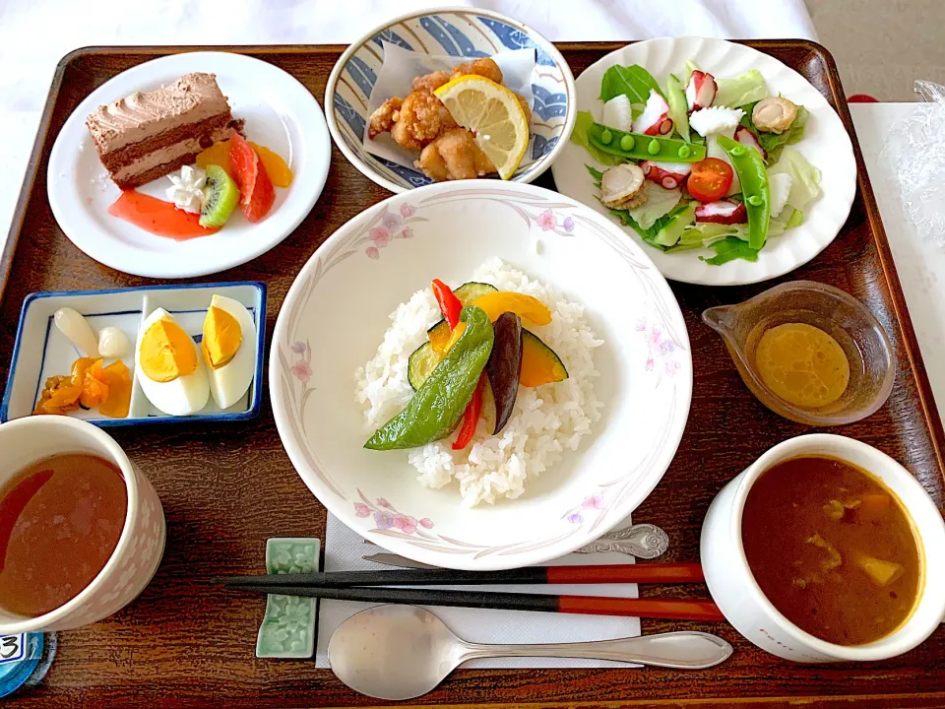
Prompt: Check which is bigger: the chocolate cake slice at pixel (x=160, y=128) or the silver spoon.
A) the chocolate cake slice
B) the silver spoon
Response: B) the silver spoon

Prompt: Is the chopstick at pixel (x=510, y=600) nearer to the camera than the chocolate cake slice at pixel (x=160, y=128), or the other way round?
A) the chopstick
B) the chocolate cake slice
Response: A) the chopstick

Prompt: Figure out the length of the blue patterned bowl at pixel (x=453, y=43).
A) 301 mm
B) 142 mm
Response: B) 142 mm

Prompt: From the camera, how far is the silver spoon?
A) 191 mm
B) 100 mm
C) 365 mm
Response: C) 365 mm

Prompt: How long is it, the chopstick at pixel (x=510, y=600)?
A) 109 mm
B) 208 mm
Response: B) 208 mm

